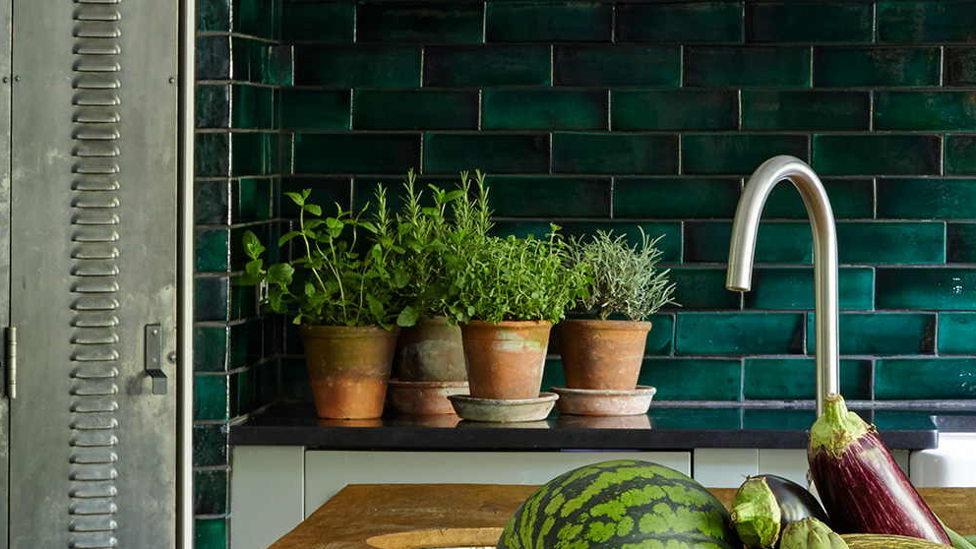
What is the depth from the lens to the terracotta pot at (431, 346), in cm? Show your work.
Opposite edges: (394, 365), (466, 365)
Actual size across the view: about 13.7 cm
Size in the image = 466 - 394 = 72 px
Focal length: about 2480 px
Distance from the camera = focal length * actual size / size in the image = 2480 * 13.7 / 72 = 471.9 cm
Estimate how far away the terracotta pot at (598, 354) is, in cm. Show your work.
Opposite edges: (557, 330), (650, 330)
Actual size across the view: about 17.5 cm
Size in the image = 650 - 557 = 93 px
Distance from the camera = focal length * actual size / size in the image = 2480 * 17.5 / 93 = 466.7 cm
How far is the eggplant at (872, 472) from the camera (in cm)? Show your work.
Opposite edges: (830, 393), (939, 542)
Actual size across the view: about 16.1 cm
Size in the image = sqrt((939 - 830)^2 + (542 - 393)^2) = 185 px
Distance from the camera = focal length * actual size / size in the image = 2480 * 16.1 / 185 = 215.8 cm
